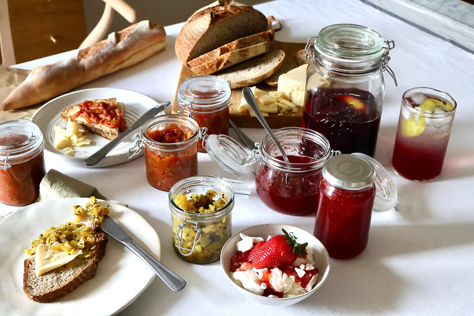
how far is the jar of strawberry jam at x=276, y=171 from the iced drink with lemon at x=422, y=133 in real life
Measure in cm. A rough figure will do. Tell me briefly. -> 21 centimetres or so.
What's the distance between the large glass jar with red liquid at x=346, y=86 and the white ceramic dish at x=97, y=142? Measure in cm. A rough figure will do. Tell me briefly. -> I'd say 39 centimetres.
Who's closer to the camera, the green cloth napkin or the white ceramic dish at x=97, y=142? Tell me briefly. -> It's the green cloth napkin.
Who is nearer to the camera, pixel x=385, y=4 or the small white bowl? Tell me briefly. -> That would be the small white bowl.
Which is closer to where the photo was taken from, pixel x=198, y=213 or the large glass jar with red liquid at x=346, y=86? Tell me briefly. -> Going with pixel x=198, y=213.
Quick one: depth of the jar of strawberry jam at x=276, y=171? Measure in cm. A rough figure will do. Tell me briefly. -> Roughly 87 centimetres from the viewpoint.
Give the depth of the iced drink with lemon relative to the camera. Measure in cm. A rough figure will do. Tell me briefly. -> The camera is 91 centimetres from the iced drink with lemon.
